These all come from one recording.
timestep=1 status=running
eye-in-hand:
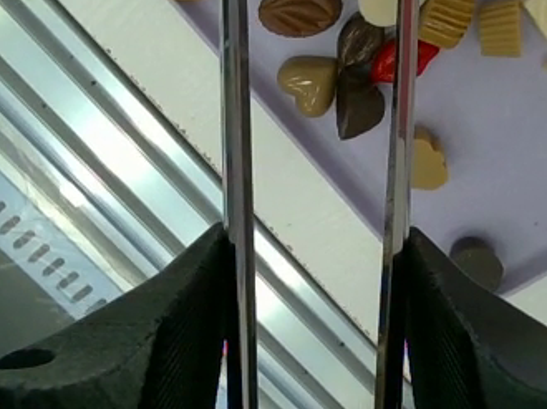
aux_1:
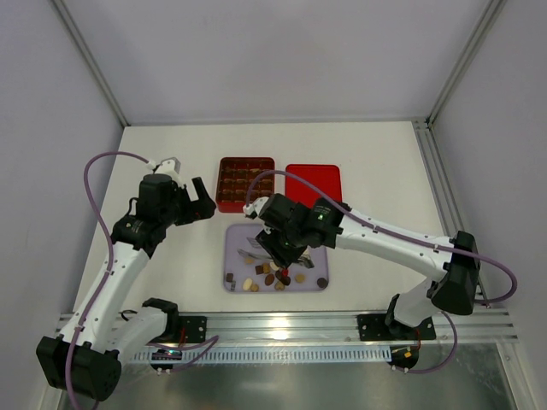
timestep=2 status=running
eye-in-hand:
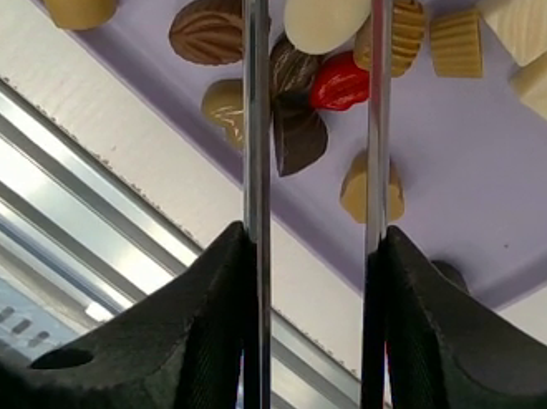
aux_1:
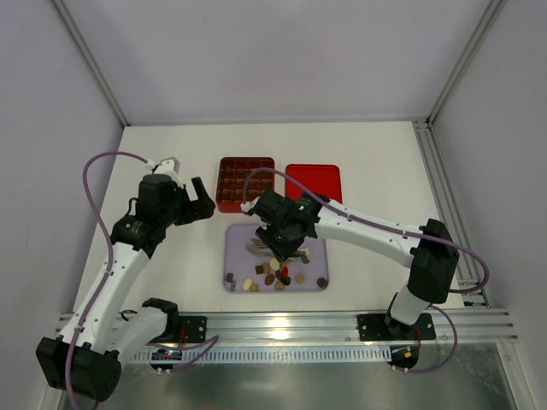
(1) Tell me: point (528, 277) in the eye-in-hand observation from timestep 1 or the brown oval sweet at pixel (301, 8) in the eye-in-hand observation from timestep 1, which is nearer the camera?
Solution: Between point (528, 277) in the eye-in-hand observation from timestep 1 and the brown oval sweet at pixel (301, 8) in the eye-in-hand observation from timestep 1, the one closer to the camera is the brown oval sweet at pixel (301, 8) in the eye-in-hand observation from timestep 1.
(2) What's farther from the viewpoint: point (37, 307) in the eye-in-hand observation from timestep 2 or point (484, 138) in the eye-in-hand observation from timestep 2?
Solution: Comparing point (484, 138) in the eye-in-hand observation from timestep 2 and point (37, 307) in the eye-in-hand observation from timestep 2, the more distant object is point (37, 307) in the eye-in-hand observation from timestep 2.
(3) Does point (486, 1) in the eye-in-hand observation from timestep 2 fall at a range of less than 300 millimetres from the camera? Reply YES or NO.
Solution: YES
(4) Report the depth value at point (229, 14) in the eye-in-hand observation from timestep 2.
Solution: The range from the camera to point (229, 14) in the eye-in-hand observation from timestep 2 is 223 millimetres.
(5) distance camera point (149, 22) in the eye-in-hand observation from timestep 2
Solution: The camera sees point (149, 22) in the eye-in-hand observation from timestep 2 at a depth of 242 millimetres.
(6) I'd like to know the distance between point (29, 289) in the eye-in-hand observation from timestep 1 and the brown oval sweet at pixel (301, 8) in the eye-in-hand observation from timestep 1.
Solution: The segment joining point (29, 289) in the eye-in-hand observation from timestep 1 and the brown oval sweet at pixel (301, 8) in the eye-in-hand observation from timestep 1 has a length of 229 millimetres.
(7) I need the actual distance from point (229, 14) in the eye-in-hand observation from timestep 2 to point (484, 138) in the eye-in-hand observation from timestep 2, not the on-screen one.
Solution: The distance from point (229, 14) in the eye-in-hand observation from timestep 2 to point (484, 138) in the eye-in-hand observation from timestep 2 is 110 millimetres.
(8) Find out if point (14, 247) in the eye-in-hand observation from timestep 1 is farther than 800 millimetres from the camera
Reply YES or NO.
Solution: NO
